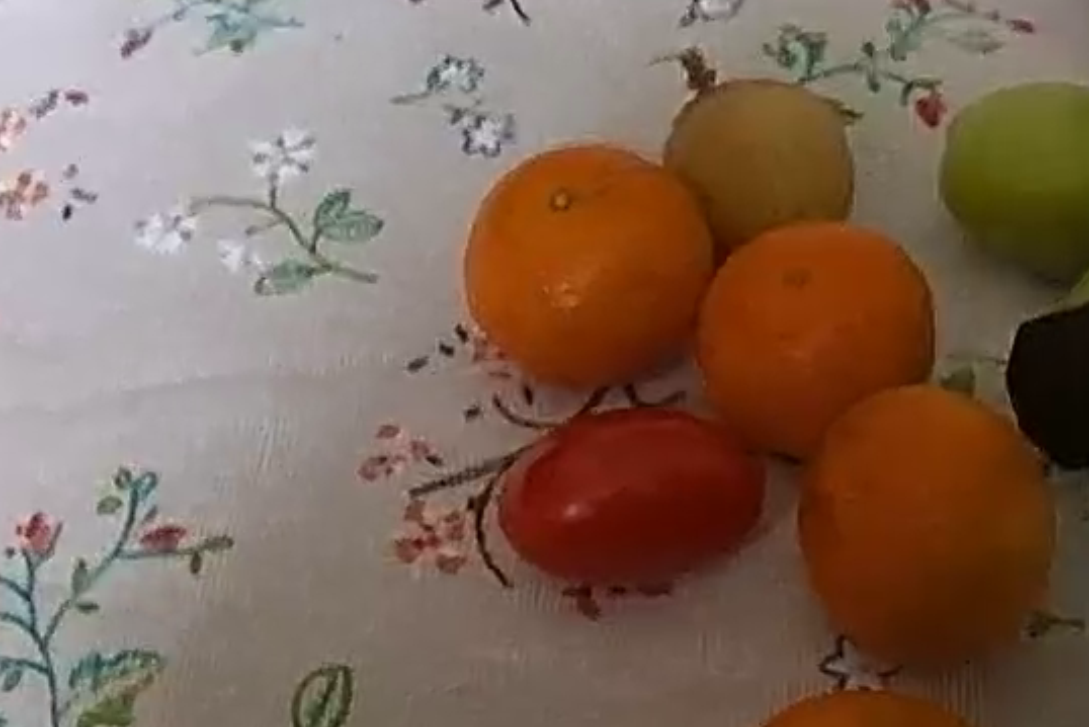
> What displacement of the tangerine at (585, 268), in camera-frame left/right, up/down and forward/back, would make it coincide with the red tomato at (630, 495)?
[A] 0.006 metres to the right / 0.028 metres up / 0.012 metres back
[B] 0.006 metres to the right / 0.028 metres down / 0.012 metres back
B
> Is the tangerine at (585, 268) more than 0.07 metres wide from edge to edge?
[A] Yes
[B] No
B
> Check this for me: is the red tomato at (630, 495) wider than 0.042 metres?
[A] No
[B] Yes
A
